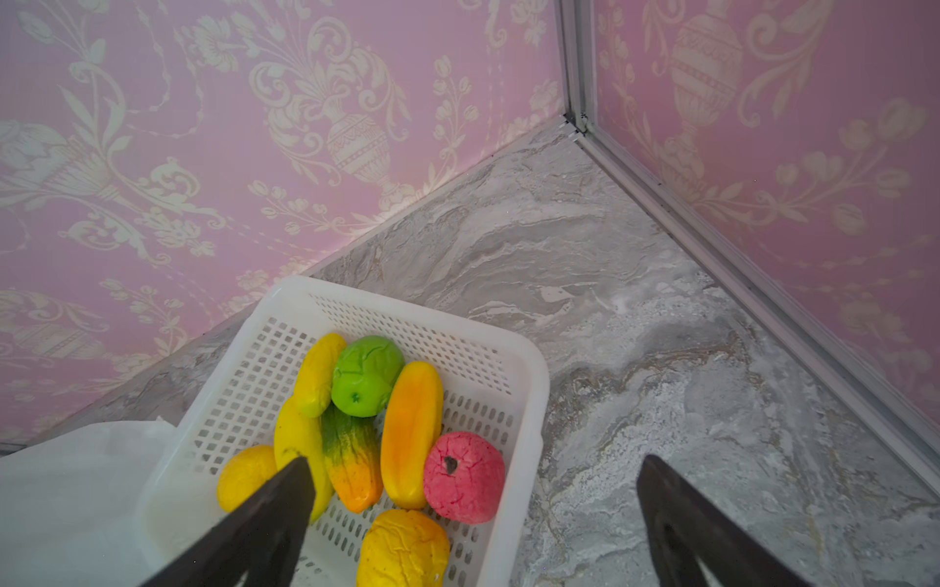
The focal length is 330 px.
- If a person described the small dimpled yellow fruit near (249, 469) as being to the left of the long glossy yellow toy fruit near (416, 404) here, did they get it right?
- yes
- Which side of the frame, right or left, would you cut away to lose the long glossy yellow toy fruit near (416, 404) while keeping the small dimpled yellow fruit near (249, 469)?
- right
